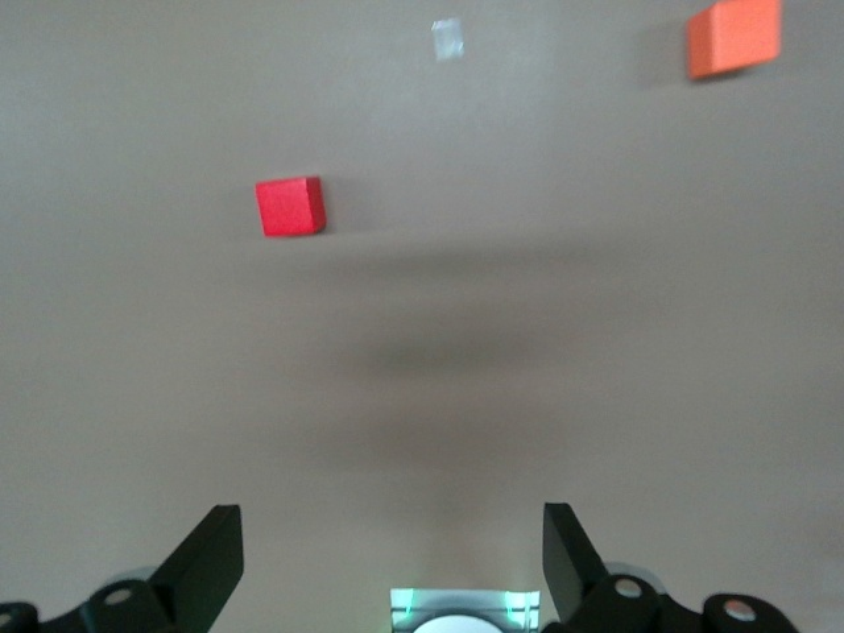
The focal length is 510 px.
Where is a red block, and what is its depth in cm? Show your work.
Location: (292, 207)
Edges: (260, 210), (322, 203)
Apparent size = √((322 - 260)² + (210 - 203)²) = 62 px
Actual size ≈ 5.7 cm
Distance = focal length · actual size / apparent size = 510 · 5.7 / 62 = 46.9 cm
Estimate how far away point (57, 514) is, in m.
0.65
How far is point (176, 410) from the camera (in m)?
0.59
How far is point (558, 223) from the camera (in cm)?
50.4
